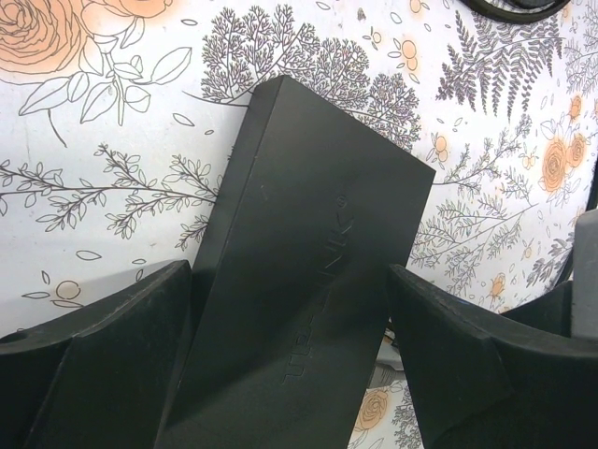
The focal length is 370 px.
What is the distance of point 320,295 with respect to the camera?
158 mm

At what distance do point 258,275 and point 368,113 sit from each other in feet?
0.357

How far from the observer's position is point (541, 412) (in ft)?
0.198

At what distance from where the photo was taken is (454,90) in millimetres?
227

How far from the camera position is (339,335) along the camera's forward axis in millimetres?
167

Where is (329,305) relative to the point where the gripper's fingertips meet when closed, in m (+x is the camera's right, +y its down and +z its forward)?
(0.018, 0.016, 0.012)

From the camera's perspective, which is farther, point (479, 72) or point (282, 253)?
point (479, 72)

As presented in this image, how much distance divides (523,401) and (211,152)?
13.1 centimetres

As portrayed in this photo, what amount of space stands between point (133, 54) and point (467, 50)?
20.0cm

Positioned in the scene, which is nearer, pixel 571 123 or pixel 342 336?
pixel 342 336

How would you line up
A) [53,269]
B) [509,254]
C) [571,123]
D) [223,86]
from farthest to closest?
[571,123] > [509,254] > [223,86] > [53,269]

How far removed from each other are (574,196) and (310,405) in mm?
325

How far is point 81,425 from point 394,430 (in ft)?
0.737

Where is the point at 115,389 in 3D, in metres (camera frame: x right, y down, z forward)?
(-0.043, 0.039, 0.087)

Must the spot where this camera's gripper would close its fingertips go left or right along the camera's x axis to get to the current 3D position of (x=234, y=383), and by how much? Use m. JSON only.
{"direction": "left", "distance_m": 0.021}

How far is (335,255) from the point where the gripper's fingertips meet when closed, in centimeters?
2.4

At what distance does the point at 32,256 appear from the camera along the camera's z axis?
12.5cm

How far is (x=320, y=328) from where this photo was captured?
16.0cm

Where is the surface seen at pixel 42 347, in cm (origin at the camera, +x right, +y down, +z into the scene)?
(-4.4, 2.1, 6.3)

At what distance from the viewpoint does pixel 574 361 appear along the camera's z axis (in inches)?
2.05

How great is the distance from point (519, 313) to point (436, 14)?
170 mm

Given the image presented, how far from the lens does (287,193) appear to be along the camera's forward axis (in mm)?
143

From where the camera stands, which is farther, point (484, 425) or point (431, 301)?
point (431, 301)

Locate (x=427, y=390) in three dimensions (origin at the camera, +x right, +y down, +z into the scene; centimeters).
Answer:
(4.0, 4.8, 10.7)

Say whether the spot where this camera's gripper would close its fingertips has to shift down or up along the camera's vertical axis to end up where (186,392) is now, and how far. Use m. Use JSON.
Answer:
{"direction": "down", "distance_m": 0.040}

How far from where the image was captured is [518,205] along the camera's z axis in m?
0.285

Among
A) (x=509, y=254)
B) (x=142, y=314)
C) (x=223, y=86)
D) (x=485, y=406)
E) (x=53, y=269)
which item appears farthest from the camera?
(x=509, y=254)
